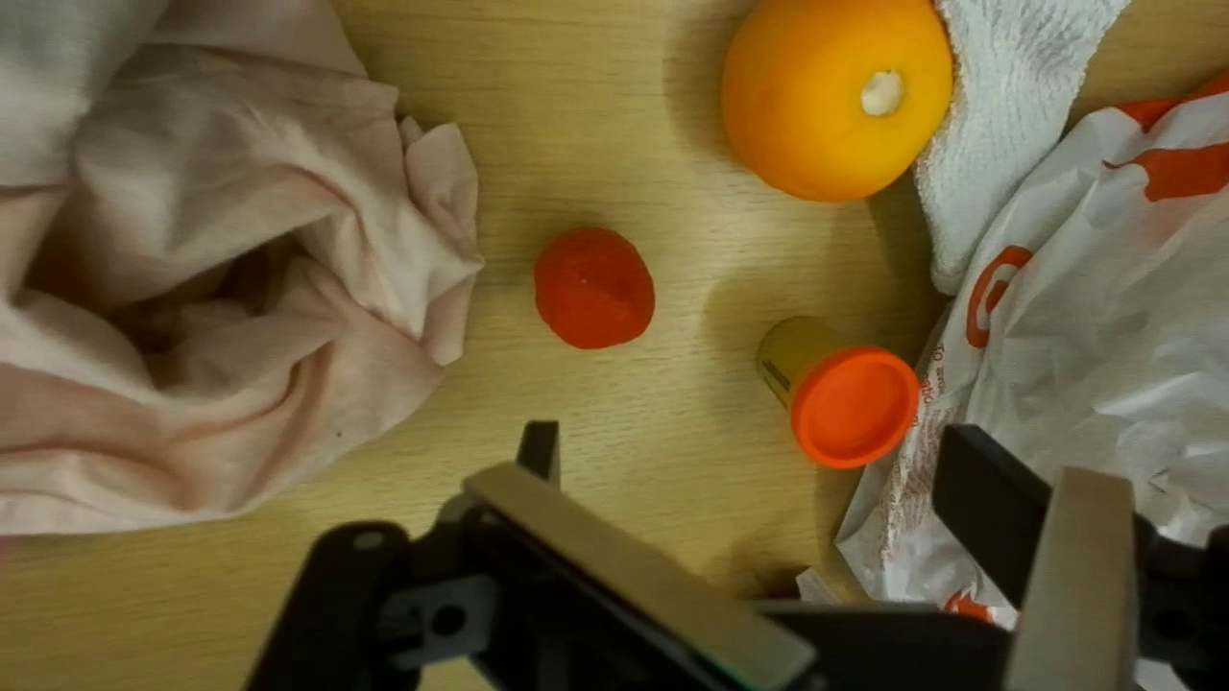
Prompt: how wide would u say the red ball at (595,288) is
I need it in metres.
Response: 0.043 metres wide.

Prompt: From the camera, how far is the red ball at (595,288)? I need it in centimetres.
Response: Looks like 23.9 centimetres.

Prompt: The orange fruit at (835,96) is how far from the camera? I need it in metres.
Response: About 0.210 metres from the camera.

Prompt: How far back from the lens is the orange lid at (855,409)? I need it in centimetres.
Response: It's roughly 27.8 centimetres from the lens.

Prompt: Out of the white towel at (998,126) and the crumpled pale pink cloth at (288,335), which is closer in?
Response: The crumpled pale pink cloth is nearer the lens.

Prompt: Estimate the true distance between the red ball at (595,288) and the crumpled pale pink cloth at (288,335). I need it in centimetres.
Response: Close to 9.6 centimetres.

